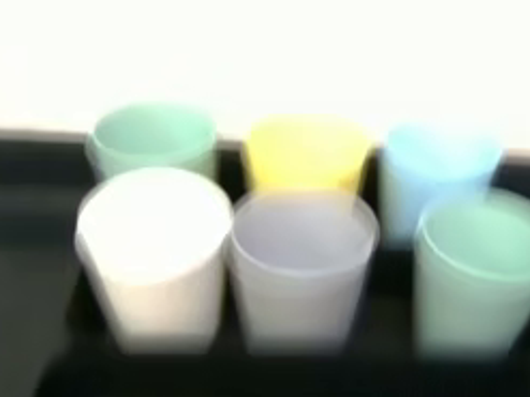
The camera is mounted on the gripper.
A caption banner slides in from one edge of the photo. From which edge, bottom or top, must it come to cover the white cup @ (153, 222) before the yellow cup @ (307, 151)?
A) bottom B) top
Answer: A) bottom
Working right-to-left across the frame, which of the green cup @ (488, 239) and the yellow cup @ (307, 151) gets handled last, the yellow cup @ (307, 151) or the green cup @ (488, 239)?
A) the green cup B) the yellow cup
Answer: B) the yellow cup
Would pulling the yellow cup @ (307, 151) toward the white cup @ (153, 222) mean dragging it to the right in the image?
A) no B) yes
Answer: A) no
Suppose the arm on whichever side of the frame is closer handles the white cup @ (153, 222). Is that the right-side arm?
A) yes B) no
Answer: B) no
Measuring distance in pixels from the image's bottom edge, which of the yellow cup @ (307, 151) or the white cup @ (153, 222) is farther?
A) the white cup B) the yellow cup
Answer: B) the yellow cup
